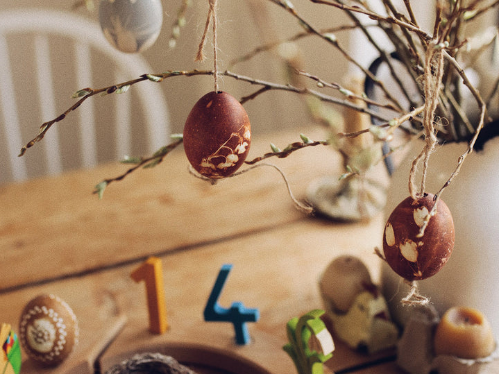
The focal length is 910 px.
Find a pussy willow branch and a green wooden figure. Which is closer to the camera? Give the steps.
Pussy willow branch: pixel (193, 72), depth ≈ 55.7 cm
Green wooden figure: pixel (309, 347), depth ≈ 64.1 cm
Depths: 55.7 < 64.1
Closer: pussy willow branch
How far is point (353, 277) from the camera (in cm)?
72.6
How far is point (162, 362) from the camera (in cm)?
66.3
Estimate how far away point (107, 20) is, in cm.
64.0
